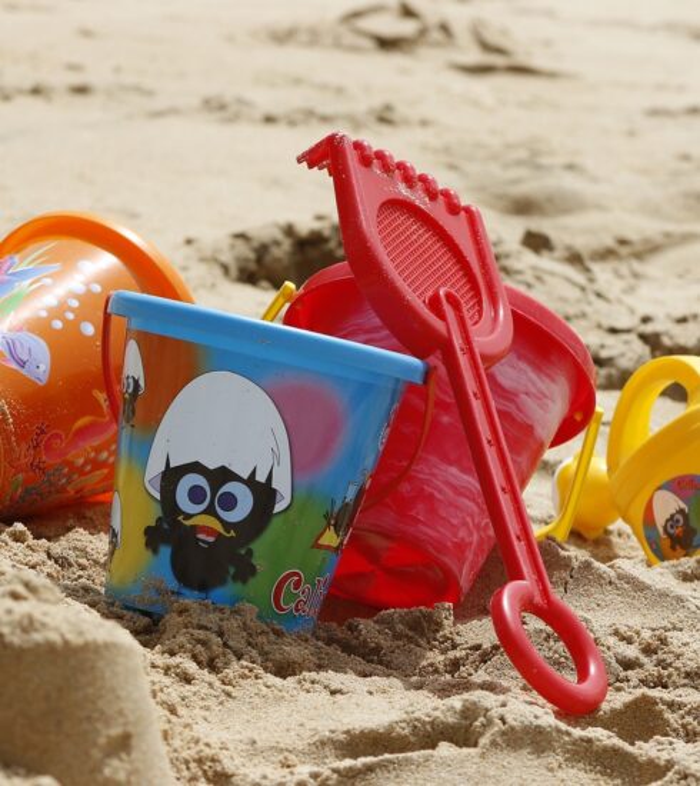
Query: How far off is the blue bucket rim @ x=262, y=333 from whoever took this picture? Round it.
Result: Approximately 42in.
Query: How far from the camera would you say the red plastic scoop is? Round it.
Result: 46in from the camera.
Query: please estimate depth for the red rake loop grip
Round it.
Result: Estimated at 44in.
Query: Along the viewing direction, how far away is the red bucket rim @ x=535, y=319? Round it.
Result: It's roughly 49in from the lens.
